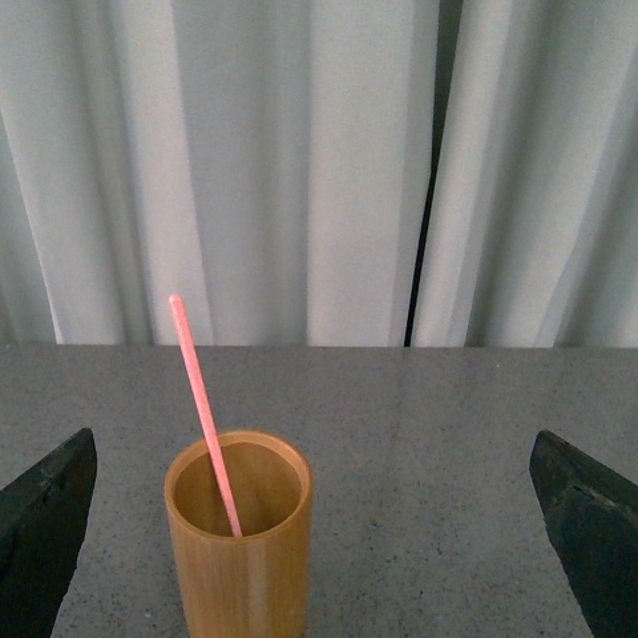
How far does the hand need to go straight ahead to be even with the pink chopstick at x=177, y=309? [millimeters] Estimated 193 millimeters.
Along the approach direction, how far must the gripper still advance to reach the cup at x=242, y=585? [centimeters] That'd be 9.2 centimeters.
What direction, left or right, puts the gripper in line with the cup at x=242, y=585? The cup at x=242, y=585? left.
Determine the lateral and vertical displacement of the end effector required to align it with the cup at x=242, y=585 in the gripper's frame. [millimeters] The sideways and vertical offset from the gripper's axis to the cup at x=242, y=585 is 17 millimeters to the left and 182 millimeters down.
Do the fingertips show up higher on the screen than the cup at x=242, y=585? Yes.
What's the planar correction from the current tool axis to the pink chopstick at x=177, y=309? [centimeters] It's 5.6 centimeters to the left and 7.5 centimeters down.
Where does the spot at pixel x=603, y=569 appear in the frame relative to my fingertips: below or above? The spot at pixel x=603, y=569 appears below the fingertips in the frame.
